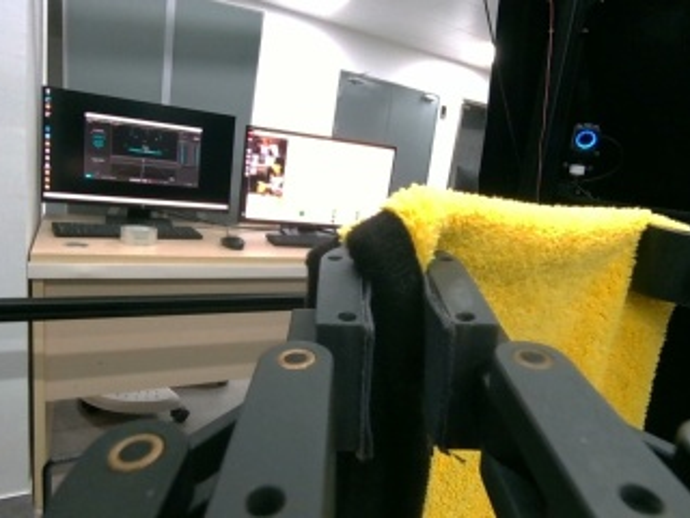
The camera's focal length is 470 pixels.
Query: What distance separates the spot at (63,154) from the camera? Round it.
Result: Somewhere near 146 centimeters.
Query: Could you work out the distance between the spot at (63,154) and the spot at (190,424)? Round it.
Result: Straight line: 106 centimeters.
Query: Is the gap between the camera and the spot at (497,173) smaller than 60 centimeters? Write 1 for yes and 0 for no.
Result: 0
